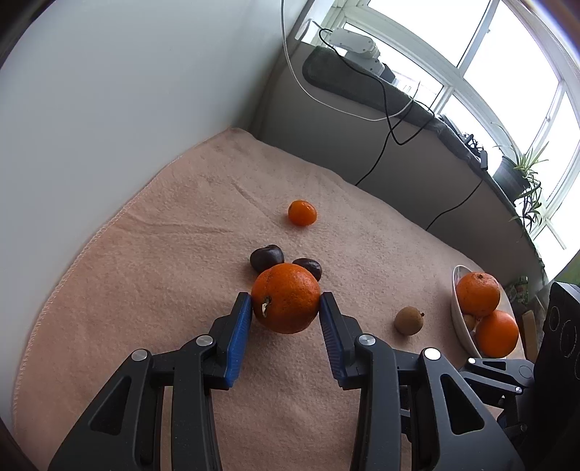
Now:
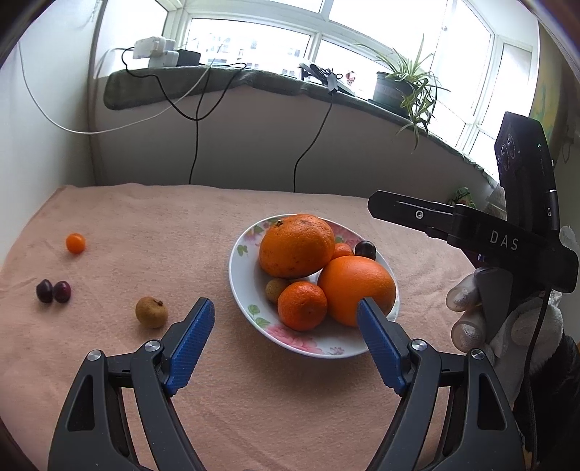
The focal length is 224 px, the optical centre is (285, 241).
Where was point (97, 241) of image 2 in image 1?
[323, 221]
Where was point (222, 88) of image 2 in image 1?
[419, 125]
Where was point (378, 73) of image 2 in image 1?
[503, 158]
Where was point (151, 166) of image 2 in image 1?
[322, 157]
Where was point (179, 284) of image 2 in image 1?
[413, 299]
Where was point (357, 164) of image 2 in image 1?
[472, 231]
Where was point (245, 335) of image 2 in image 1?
[449, 350]
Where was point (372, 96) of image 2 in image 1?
[493, 175]
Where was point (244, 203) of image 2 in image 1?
[424, 239]
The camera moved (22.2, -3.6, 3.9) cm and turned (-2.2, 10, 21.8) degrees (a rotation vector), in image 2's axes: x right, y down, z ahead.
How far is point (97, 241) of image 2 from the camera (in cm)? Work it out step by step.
In image 1: (323, 221)
Lens distortion: too large to triangulate
Depth ≈ 20.3 cm
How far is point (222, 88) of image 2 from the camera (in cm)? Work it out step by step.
In image 1: (419, 125)
Lens distortion: too large to triangulate
Depth ≈ 34.2 cm
